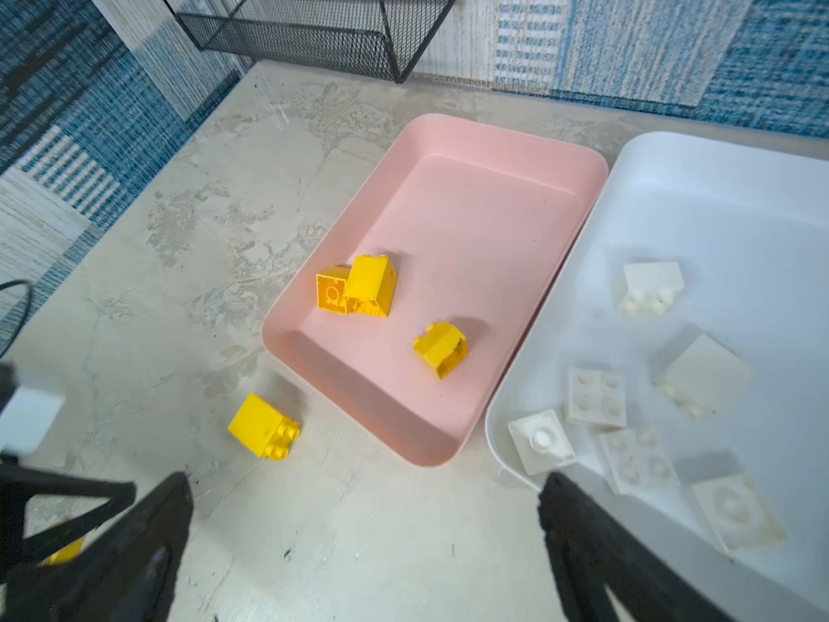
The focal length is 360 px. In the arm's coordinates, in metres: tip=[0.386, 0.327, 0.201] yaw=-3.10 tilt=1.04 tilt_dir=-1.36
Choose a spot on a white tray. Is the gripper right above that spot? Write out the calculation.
White tray: at (745, 205)
Going straight down, the gripper lands at: (437, 522)
Gap right in the picture ≈ 0.257 m
Gap up in the picture ≈ 0.190 m
Picture right, in the arm's axes = (cos(yaw), sin(yaw)) = (cos(-3.10), sin(-3.10)) = (-0.999, -0.042)
Picture up, in the arm's axes = (-sin(yaw), cos(yaw)) = (0.042, -0.999)
Move = gap right × picture right + gap up × picture up = 0.257 × (-0.999, -0.042) + 0.190 × (0.042, -0.999) = (-0.249, -0.201) m
Goal = tip + move = (0.386, 0.327) + (-0.249, -0.201) = (0.137, 0.126) m
Distance to move = √((-0.249)² + (-0.201)²) = 0.320 m
Lined up (within 0.02 m)? 0.320 ≥ 0.02, so no
